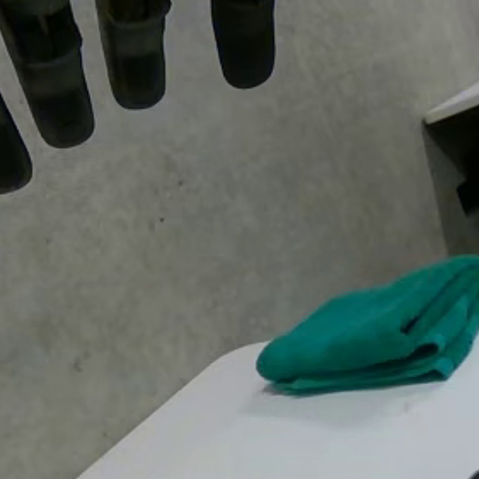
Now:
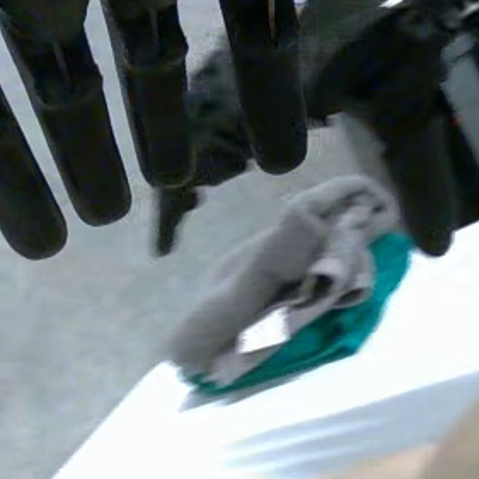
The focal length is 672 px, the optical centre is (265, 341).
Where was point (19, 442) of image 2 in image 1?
[92, 403]
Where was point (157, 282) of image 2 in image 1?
[237, 274]
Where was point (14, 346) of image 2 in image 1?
[101, 312]
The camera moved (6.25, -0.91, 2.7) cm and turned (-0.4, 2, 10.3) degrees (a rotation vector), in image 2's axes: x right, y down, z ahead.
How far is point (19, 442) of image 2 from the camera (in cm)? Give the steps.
In image 1: (92, 403)
Lens distortion: small
With the camera's turn undone = (92, 403) rotated by (0.4, -2, -10.3) degrees = (81, 431)
Shift in x = 81 - 19 = 62 px
Pixels from centre = 81 - 265 = -184 px
Depth = (focal length * move right - pixels from centre * move ahead) / shift = (672 * 6.25 - (-184) * 2.7) / 62 = (4200 - (-496.8)) / 62 = 4696.8 / 62 = 75.8 cm
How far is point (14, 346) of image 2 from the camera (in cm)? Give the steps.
In image 1: (101, 312)
Lens distortion: small
With the camera's turn undone = (101, 312) rotated by (0.4, -2, -10.3) degrees = (73, 339)
Shift in x = 73 - 14 = 59 px
Pixels from centre = 73 - 265 = -192 px
Depth = (focal length * move right - pixels from centre * move ahead) / shift = (672 * 6.25 - (-192) * 2.7) / 59 = (4200 - (-518.4)) / 59 = 4718.4 / 59 = 80.0 cm
